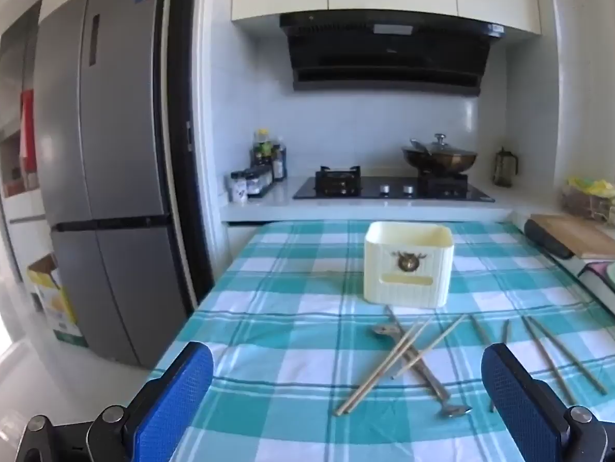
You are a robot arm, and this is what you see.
Q: Does nudging the pale bamboo chopstick @ 450,328 on its right side, as the camera sees it, move it closer or farther, relative to the wooden chopstick @ 556,342?
A: farther
Q: Which half of the photo, left or right, would you crop off to keep the pale bamboo chopstick @ 450,328?
A: left
